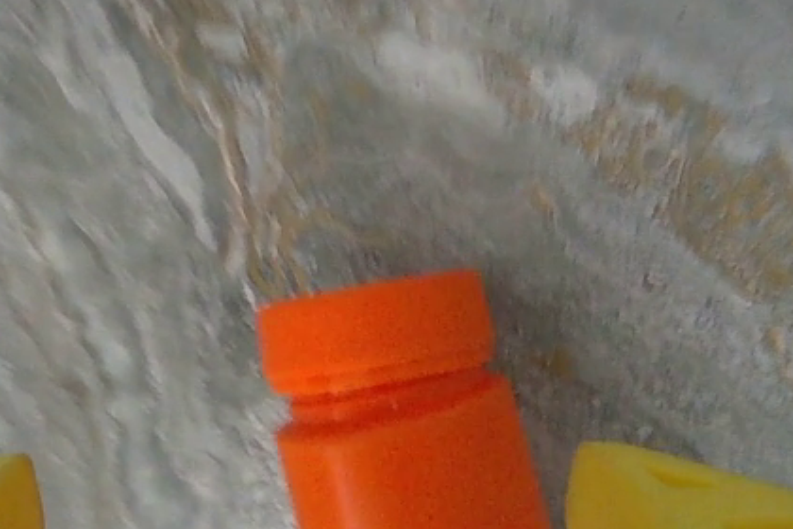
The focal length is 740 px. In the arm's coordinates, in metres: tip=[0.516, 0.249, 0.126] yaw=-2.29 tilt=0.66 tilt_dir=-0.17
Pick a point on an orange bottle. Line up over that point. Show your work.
Orange bottle: at (403, 444)
Spot straight below the gripper: (402, 416)
Offset right in the picture ≈ 0.000 m
Offset up in the picture ≈ -0.004 m
Picture right, in the arm's axes = (cos(yaw), sin(yaw)) = (cos(-2.29), sin(-2.29)) = (-0.659, -0.752)
Picture up, in the arm's axes = (-sin(yaw), cos(yaw)) = (0.752, -0.659)
Move = offset right · picture right + offset up · picture up = 0.000 · (-0.659, -0.752) + (-0.004) · (0.752, -0.659) = (-0.003, 0.003) m
New position = tip + move = (0.516, 0.249) + (-0.003, 0.003) = (0.513, 0.252) m
Distance to move = √((-0.003)² + 0.003²) = 0.004 m
Lined up already (within 0.02 m)? 0.004 < 0.02, so yes
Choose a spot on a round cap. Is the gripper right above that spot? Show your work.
Round cap: at (412, 327)
Spot straight below the gripper: (402, 416)
Offset right in the picture ≈ 0.001 m
Offset up in the picture ≈ 0.017 m
Picture right, in the arm's axes = (cos(yaw), sin(yaw)) = (cos(-2.29), sin(-2.29)) = (-0.659, -0.752)
Picture up, in the arm's axes = (-sin(yaw), cos(yaw)) = (0.752, -0.659)
Move = offset right · picture right + offset up · picture up = 0.001 · (-0.659, -0.752) + 0.017 · (0.752, -0.659) = (0.012, -0.012) m
New position = tip + move = (0.516, 0.249) + (0.012, -0.012) = (0.528, 0.237) m
Distance to move = √(0.012² + (-0.012)²) = 0.017 m
Lined up (within 0.02 m)? 0.017 < 0.02, so yes
